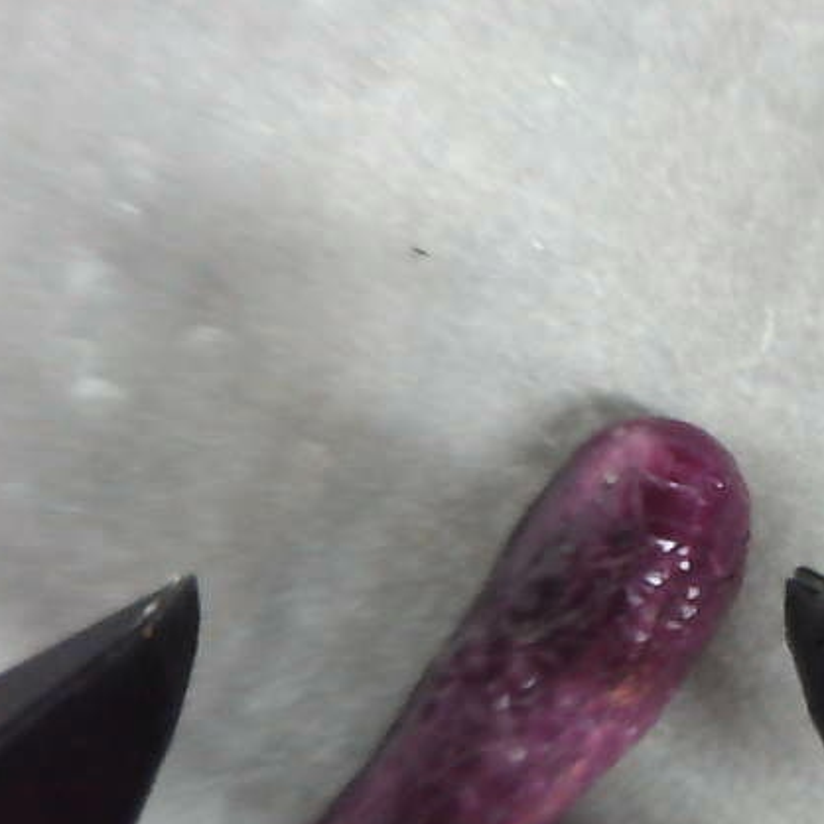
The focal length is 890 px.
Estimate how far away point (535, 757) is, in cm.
15.7
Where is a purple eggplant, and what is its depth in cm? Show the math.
Pixel: (614, 578)
Opposite edges: (451, 636), (622, 753)
Size in pixels = √((622 − 451)² + (753 − 636)²) = 207 px
Physical size ≈ 3.8 cm
Depth = focal length × physical size ÷ size in pixels = 890 × 3.8 ÷ 207 = 16.3 cm
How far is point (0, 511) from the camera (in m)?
0.232
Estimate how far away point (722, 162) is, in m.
0.203
